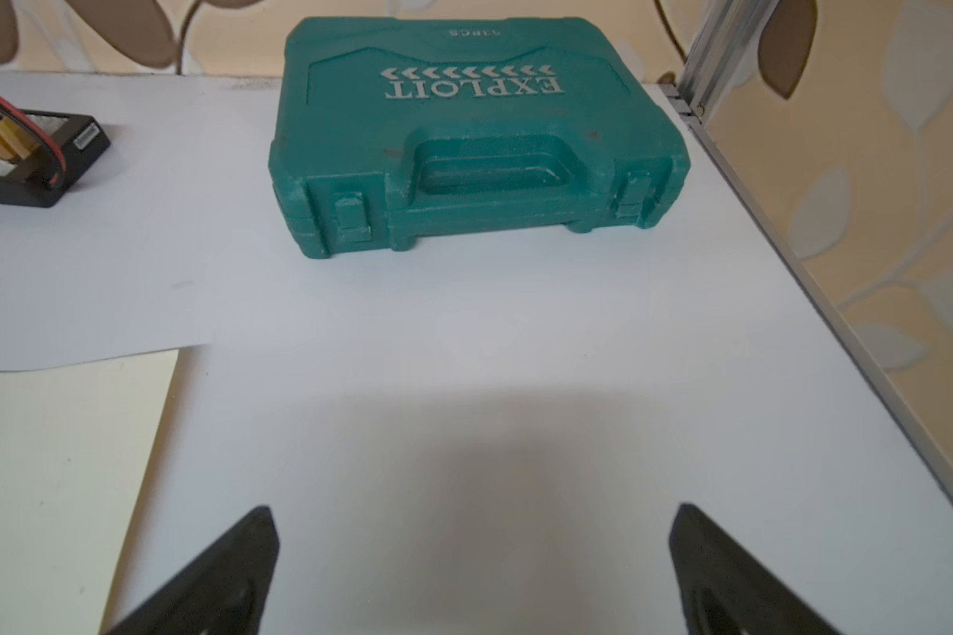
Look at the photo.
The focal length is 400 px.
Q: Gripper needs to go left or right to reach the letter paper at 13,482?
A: Left.
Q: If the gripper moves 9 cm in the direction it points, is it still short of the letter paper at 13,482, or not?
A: No.
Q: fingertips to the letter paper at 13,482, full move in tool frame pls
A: Left by 18.1 cm, down by 4.1 cm, forward by 4.9 cm.
